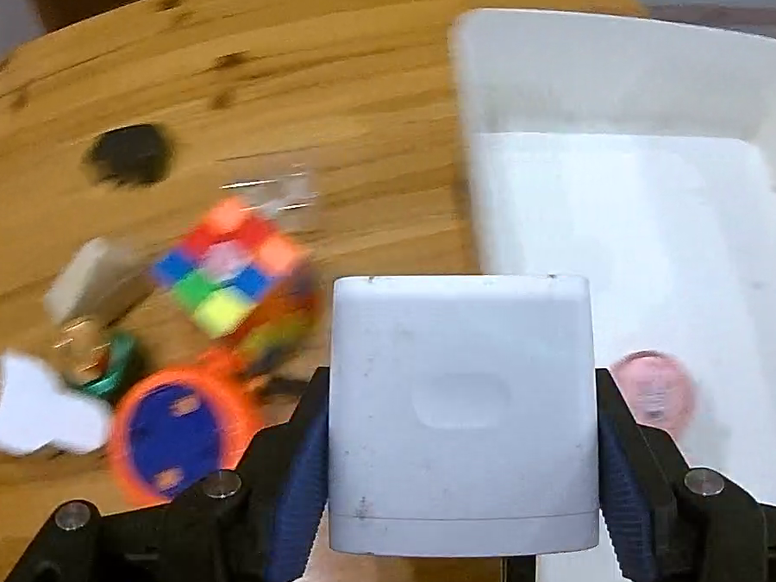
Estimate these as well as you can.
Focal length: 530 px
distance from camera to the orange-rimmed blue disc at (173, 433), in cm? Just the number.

20.3

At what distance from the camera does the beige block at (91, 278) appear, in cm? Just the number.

23.3

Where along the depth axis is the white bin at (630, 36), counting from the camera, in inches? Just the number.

11.7

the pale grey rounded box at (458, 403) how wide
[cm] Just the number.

5.0

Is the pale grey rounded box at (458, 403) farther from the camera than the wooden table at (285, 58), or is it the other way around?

wooden table

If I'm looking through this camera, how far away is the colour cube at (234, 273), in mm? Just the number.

225

